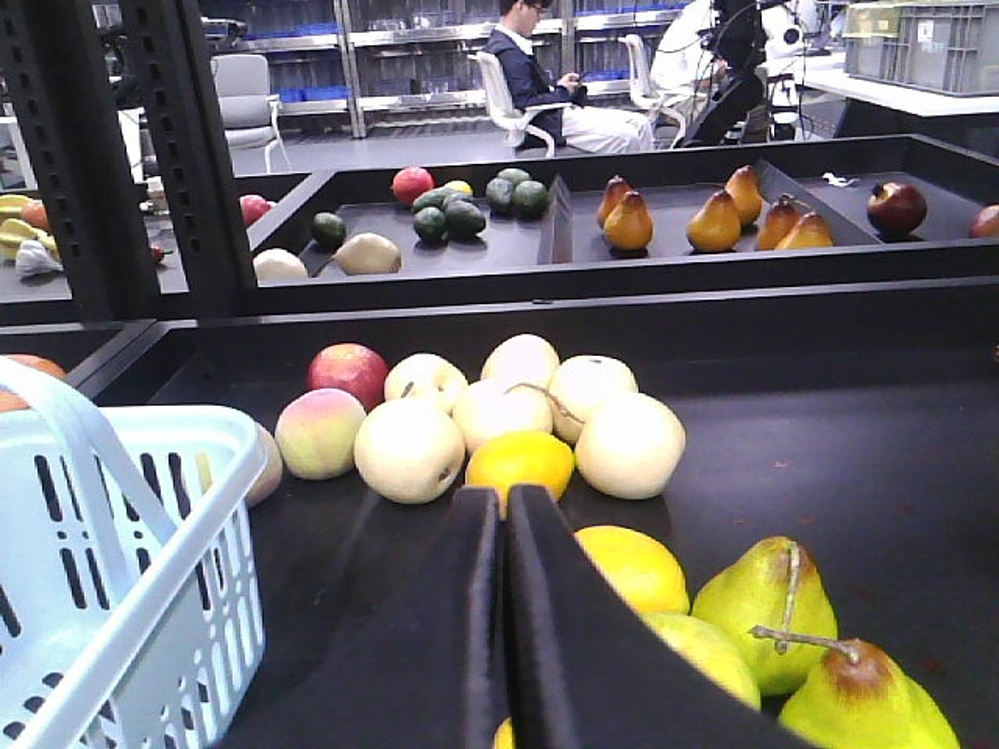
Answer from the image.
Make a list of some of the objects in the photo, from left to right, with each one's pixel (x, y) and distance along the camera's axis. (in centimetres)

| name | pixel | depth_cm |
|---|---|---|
| red apple | [356, 369] | 71.7 |
| red apple | [409, 183] | 148.0 |
| green avocado | [464, 219] | 127.9 |
| yellow lemon | [501, 462] | 56.4 |
| yellow lemon | [632, 562] | 45.0 |
| green yellow pear | [717, 227] | 111.9 |
| green yellow pear | [743, 184] | 120.7 |
| green yellow pear | [776, 584] | 40.0 |
| green yellow pear | [812, 230] | 96.7 |
| green yellow pear | [856, 696] | 32.9 |
| red apple | [895, 208] | 110.8 |
| gray plastic crate | [949, 49] | 196.8 |
| red apple | [985, 223] | 98.5 |

